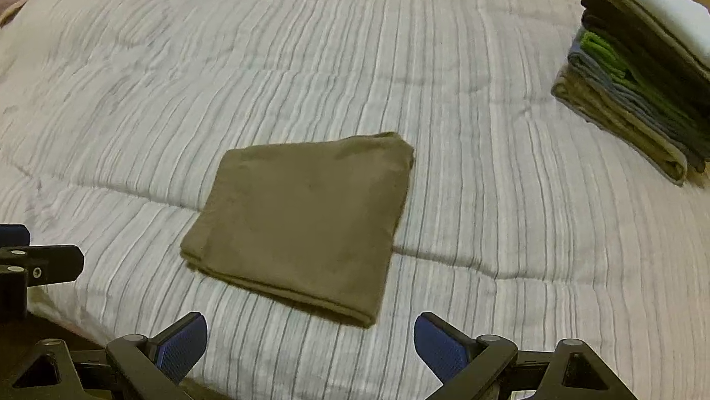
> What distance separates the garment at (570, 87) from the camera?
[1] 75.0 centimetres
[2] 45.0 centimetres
[2] 45.0 centimetres
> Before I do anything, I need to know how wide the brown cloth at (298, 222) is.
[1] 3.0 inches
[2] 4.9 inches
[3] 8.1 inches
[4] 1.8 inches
[3] 8.1 inches
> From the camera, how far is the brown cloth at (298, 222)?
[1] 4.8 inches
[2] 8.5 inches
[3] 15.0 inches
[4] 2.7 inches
[3] 15.0 inches
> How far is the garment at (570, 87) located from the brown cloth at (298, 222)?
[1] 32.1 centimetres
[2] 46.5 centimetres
[2] 46.5 centimetres
